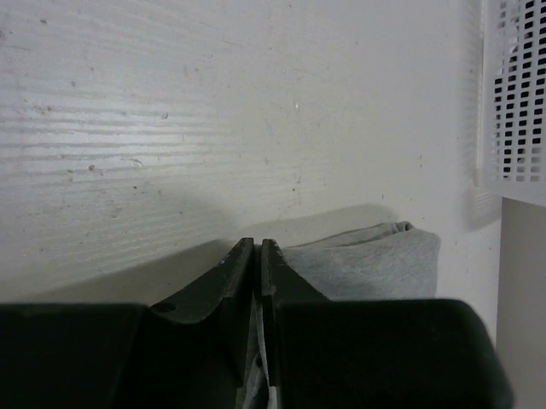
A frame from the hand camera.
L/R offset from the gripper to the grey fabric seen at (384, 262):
8.4 cm right
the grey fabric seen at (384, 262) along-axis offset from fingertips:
3.2 cm
